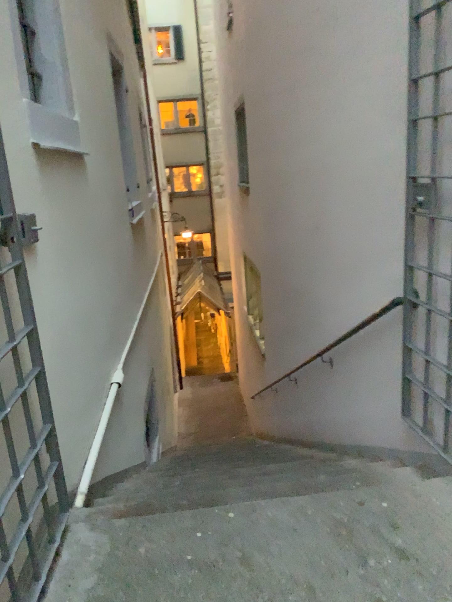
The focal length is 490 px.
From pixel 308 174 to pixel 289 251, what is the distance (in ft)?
3.25

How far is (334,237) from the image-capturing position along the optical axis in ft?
11.2

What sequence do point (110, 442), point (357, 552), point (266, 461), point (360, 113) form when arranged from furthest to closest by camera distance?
point (110, 442) → point (266, 461) → point (360, 113) → point (357, 552)

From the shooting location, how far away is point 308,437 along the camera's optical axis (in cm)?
474

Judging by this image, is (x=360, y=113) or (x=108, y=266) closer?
(x=360, y=113)

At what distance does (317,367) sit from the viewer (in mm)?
4270

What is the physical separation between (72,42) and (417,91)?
7.58 feet

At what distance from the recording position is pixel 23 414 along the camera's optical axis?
1.57 meters

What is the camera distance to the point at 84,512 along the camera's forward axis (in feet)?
6.26

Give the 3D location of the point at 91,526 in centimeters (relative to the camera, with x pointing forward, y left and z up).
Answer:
(183, 49, -86)

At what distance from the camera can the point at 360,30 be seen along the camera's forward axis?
8.50 feet

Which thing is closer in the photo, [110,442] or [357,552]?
[357,552]

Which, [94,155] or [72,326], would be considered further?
[94,155]

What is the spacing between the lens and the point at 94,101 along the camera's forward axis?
366 centimetres

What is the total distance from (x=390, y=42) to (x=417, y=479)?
1.90 meters

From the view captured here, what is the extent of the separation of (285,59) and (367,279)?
7.52 ft

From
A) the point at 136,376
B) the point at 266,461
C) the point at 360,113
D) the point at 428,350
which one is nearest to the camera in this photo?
the point at 428,350

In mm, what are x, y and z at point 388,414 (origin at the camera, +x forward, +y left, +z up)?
(2758, -913, -668)

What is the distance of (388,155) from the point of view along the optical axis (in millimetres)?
2396

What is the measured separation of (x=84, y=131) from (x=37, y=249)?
1550 mm

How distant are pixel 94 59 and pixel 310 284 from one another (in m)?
2.48

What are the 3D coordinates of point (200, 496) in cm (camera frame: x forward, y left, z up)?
(210, 11, -86)

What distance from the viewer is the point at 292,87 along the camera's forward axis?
4.02 meters
